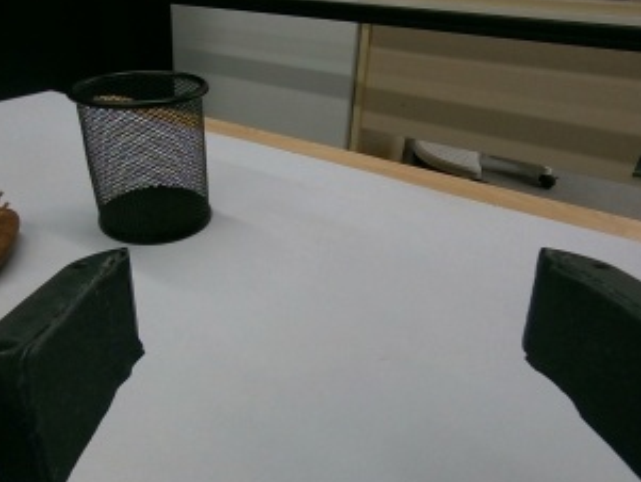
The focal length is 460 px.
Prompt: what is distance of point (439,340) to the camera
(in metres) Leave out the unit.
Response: 0.250

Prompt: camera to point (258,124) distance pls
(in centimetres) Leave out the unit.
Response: 169.6

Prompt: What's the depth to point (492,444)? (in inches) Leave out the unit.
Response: 7.7

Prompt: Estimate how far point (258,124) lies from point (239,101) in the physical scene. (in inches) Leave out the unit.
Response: 4.4

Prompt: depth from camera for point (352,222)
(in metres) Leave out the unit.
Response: 0.359

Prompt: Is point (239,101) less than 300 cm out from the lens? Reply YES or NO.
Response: YES

